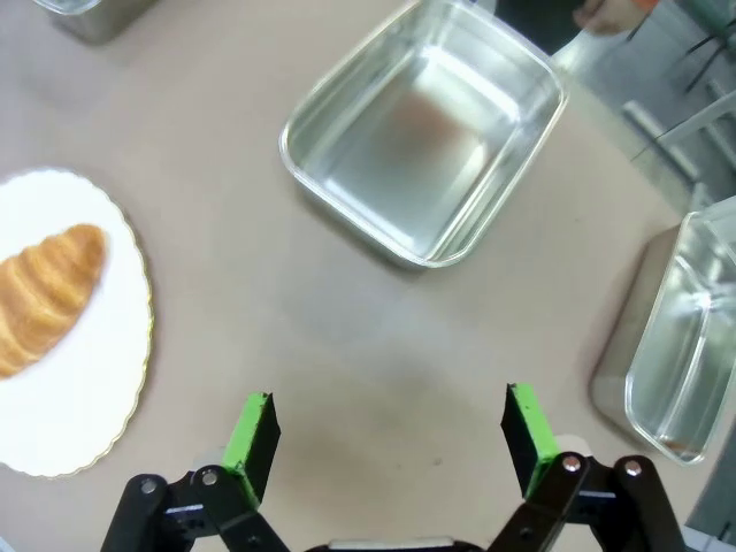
Estimate the distance between the camera and pixel (559, 304). (Unit: cm) No need to be exact. Number only.
29
Depth to pixel (244, 283), please. (Unit: cm) No need to be exact. Number only.
26
How do pixel (363, 124) and pixel (135, 461) compare, which is closer to the camera?
pixel (135, 461)
pixel (136, 234) further than 10 cm from cam
yes
Please report the distance between the lens and pixel (198, 142). (Unit: cm) No need to be exact. Number only.
27
please estimate depth for pixel (458, 101)
(Unit: cm) No need to be exact. Number only.
30
